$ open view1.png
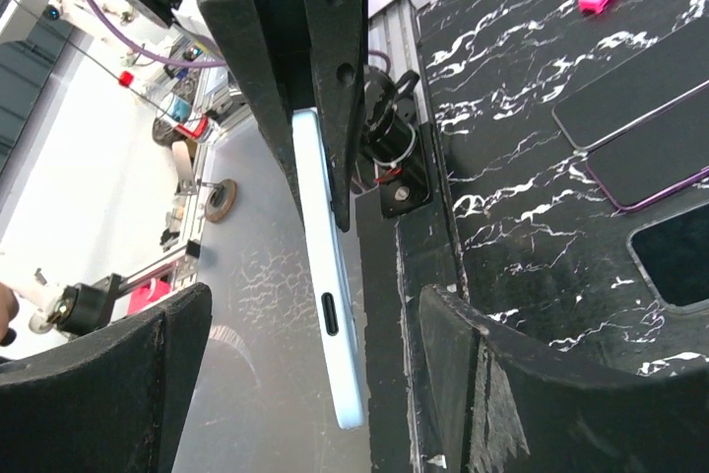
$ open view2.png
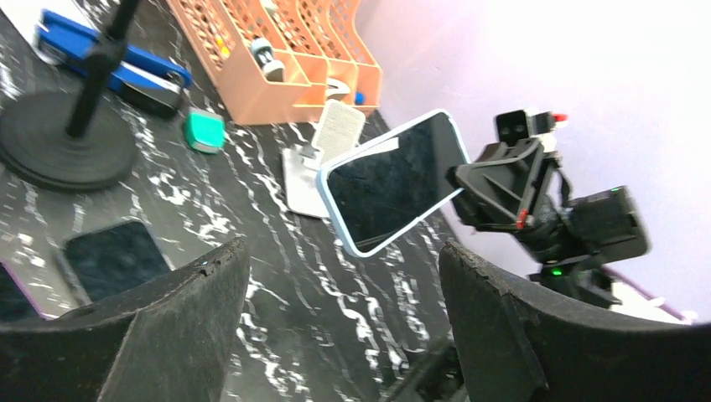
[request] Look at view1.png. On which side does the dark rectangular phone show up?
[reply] right
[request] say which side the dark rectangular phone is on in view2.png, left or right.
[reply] left
